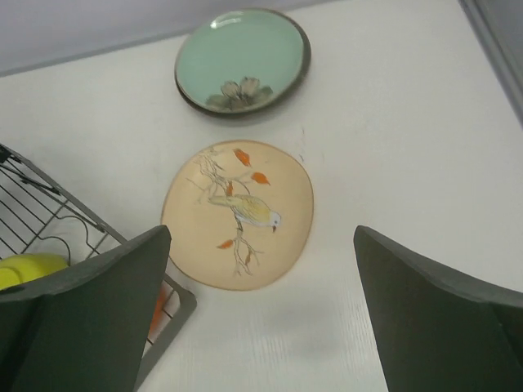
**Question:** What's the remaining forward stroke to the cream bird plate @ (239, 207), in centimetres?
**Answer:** Around 18.0 cm to go.

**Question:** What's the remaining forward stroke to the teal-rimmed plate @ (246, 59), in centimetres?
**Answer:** Around 41.5 cm to go.

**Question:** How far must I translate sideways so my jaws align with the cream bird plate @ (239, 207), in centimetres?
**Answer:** My estimate is 3.0 cm left.

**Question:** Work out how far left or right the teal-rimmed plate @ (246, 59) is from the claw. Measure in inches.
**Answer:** 1.0 in left.

